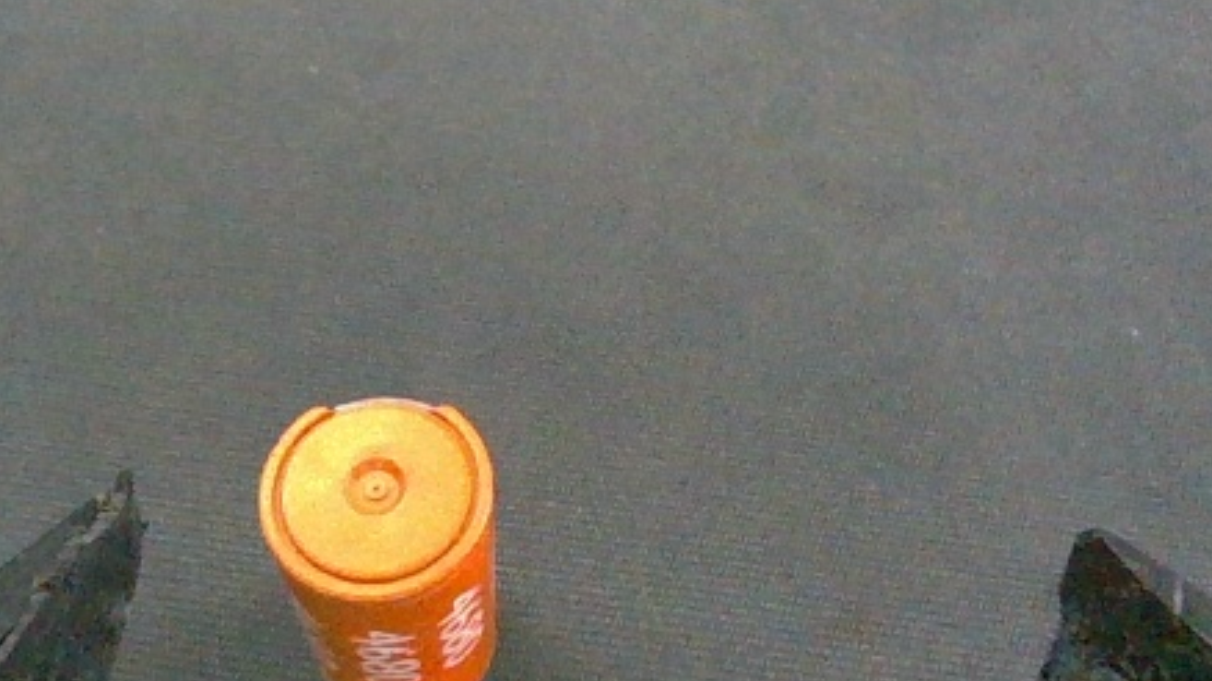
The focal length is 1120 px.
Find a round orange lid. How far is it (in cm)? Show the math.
Position in the image: (372, 491)
Endpoints: (300, 553), (453, 425)
Apparent span = √((453 - 300)² + (553 - 425)²) = 199 px
True span ≈ 4.0 cm
Depth = focal length × true span / apparent span = 1120 × 4.0 / 199 = 22.5 cm
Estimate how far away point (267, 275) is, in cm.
36.0
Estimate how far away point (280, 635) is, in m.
0.281
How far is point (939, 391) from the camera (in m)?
0.328
